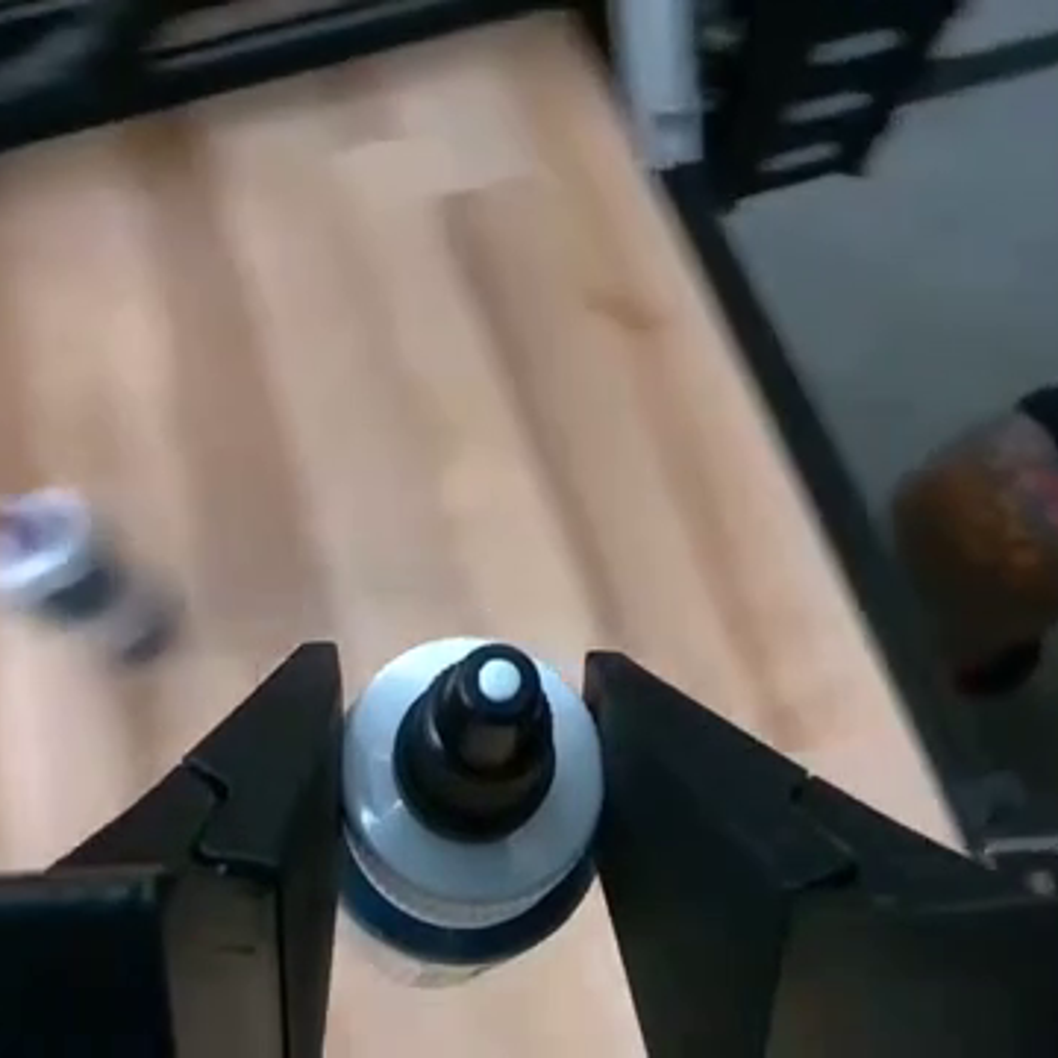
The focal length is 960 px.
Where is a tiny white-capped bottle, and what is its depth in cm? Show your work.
Position in the image: (48, 562)
Edge pixels: (50, 619), (99, 519)
Size in the image = √((99 - 50)² + (619 - 519)²) = 111 px
Physical size ≈ 3.2 cm
Distance from the camera = focal length × physical size / size in the image = 960 × 3.2 / 111 = 27.7 cm
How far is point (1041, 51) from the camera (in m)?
1.44
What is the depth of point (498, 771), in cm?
8.4
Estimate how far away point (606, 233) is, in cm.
40.7
